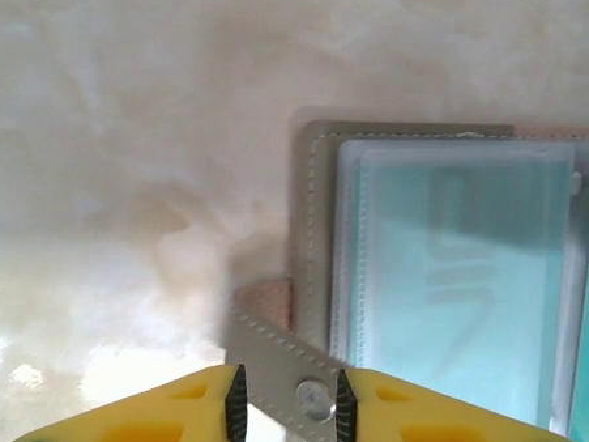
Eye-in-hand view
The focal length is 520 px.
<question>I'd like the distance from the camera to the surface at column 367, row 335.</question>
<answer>I'd estimate 0.134 m.</answer>
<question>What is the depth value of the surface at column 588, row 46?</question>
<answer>It's roughly 0.140 m from the lens.</answer>
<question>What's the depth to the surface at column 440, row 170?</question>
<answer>0.129 m or so.</answer>
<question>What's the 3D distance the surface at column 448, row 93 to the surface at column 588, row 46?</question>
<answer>approx 0.043 m</answer>
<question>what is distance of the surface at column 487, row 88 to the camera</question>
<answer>Approximately 0.136 m.</answer>
